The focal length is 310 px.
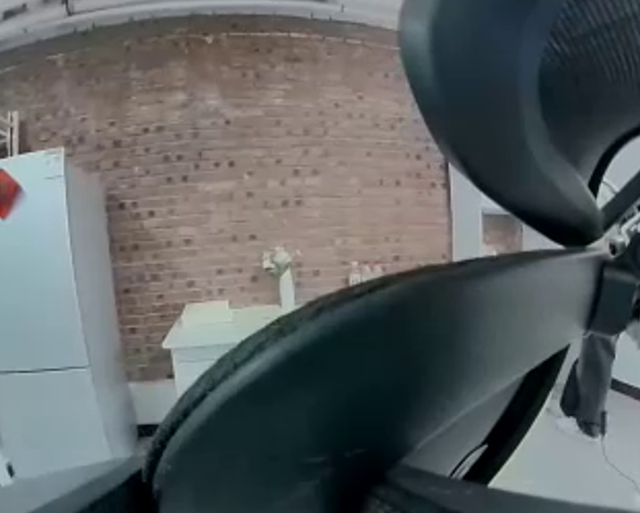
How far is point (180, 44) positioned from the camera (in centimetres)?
157.7

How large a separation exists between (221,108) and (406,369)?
1902mm

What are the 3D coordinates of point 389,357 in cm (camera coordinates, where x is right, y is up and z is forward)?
(1.7, -2.3, 7.0)

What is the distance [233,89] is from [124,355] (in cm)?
167.7

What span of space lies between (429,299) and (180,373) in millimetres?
1261

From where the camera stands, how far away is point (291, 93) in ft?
5.900

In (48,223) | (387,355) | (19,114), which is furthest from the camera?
(19,114)

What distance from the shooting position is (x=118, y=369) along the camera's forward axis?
1.302 meters

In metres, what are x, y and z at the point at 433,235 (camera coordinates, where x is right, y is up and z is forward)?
(0.762, 0.148, 2.134)

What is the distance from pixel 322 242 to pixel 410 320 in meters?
1.802

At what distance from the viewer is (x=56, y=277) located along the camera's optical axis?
0.879 metres

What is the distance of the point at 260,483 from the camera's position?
0.209ft

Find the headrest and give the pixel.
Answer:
(601, 40)

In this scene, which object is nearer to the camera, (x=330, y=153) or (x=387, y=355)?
(x=387, y=355)

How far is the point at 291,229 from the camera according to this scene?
5.926 ft

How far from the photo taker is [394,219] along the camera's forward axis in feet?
6.659

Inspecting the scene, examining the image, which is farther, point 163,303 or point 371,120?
point 371,120

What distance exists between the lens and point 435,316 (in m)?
0.073
